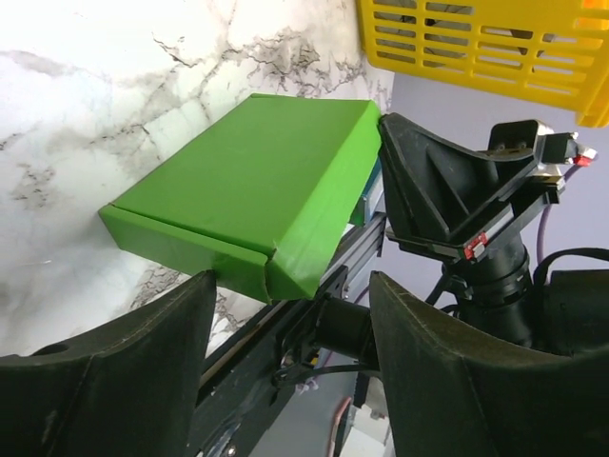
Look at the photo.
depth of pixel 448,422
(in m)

Approximately 0.066 metres.

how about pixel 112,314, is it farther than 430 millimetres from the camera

no

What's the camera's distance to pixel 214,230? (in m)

Around 0.141 metres.

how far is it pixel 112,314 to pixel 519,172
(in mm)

Looks like 256 millimetres.

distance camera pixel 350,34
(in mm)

The depth is 369 millimetres.

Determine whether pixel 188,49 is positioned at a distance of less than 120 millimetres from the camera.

no

